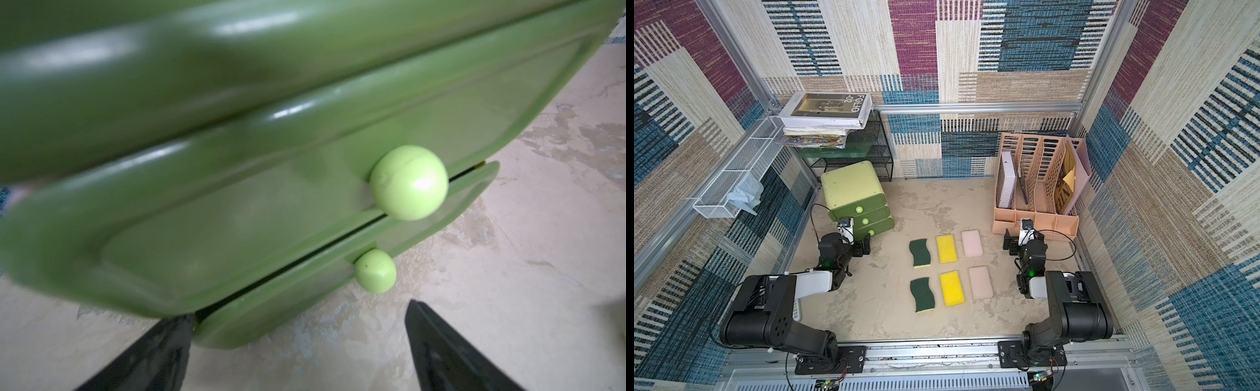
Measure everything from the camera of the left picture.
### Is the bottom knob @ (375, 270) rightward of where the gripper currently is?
yes

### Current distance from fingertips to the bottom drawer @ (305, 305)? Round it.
5 cm

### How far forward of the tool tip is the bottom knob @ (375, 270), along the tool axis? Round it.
3 cm

